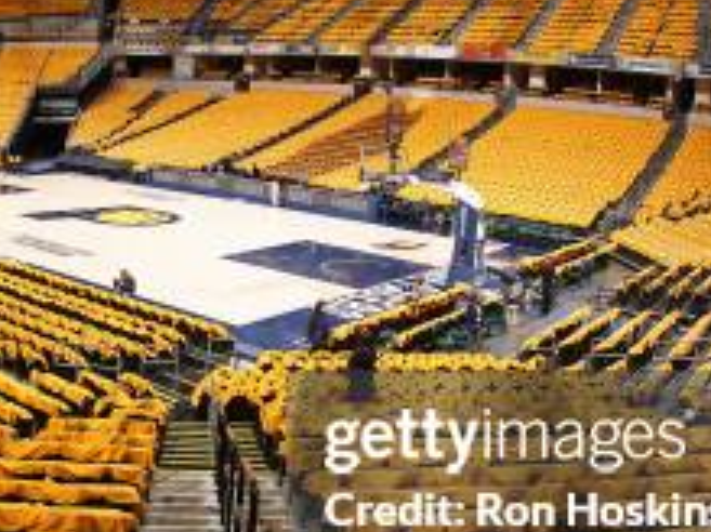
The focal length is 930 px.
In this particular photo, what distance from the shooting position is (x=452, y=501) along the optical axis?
22.3 feet

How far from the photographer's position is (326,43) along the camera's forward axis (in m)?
43.4

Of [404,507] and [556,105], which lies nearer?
[404,507]

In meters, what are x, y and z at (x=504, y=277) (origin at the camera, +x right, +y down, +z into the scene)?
(3.14, 0.24, 22.83)

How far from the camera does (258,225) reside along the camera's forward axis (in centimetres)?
2956

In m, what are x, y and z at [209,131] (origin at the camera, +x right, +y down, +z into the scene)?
(-6.58, -6.03, 41.18)

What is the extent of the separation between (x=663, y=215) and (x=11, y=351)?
20.8 metres

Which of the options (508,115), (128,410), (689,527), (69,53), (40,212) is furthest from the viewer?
(69,53)

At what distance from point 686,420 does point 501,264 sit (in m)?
15.6

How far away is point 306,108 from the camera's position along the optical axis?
42.2 meters

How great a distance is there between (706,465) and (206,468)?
5.04m

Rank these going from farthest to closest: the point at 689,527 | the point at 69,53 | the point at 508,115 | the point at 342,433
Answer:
the point at 69,53 → the point at 508,115 → the point at 342,433 → the point at 689,527

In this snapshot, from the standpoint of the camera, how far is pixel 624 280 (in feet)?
77.2

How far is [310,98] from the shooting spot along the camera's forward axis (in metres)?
43.3

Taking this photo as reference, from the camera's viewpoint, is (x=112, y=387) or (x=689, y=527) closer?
(x=689, y=527)

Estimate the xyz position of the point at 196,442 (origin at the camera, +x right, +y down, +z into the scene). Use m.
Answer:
(-2.05, 2.27, 11.83)

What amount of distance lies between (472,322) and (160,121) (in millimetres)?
27944

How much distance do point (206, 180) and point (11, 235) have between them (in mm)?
11005

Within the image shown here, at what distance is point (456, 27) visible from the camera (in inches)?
1628

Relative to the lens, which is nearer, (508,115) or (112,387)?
(112,387)

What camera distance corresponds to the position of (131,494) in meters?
6.79

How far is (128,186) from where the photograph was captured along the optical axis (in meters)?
36.5

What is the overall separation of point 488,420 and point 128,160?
109 feet
